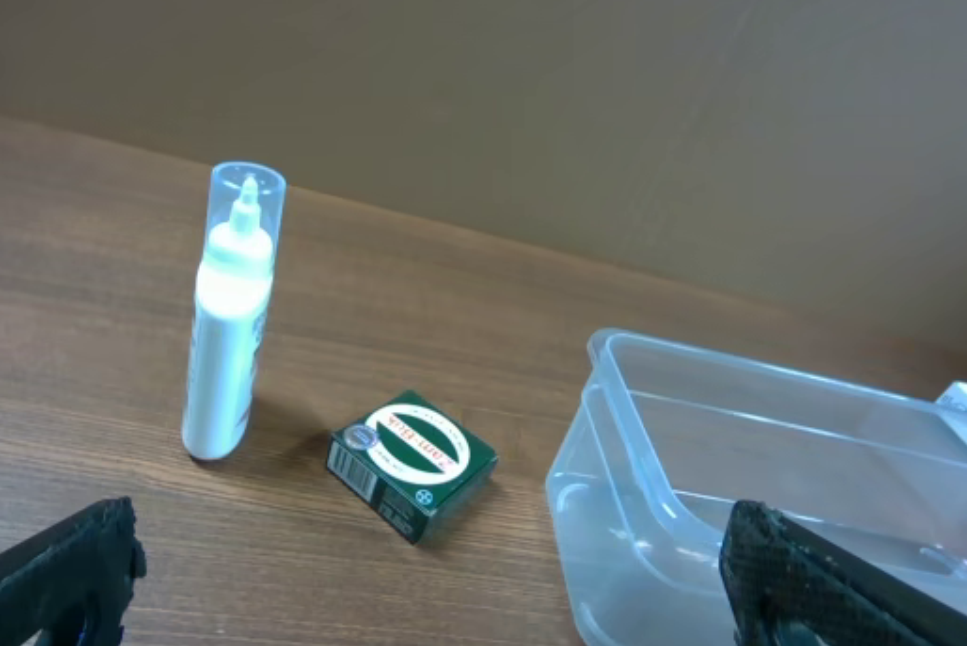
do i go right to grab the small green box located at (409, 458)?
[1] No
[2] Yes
1

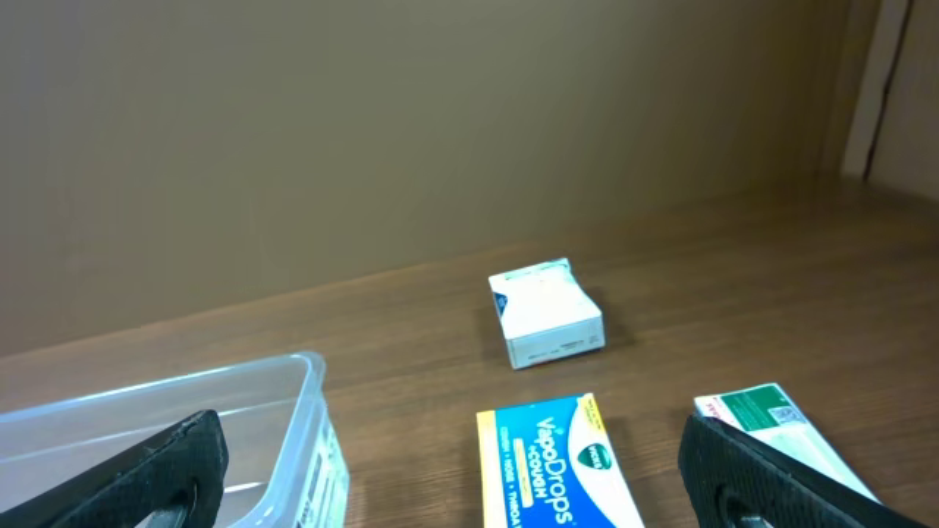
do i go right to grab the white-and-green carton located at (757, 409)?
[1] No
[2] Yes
2

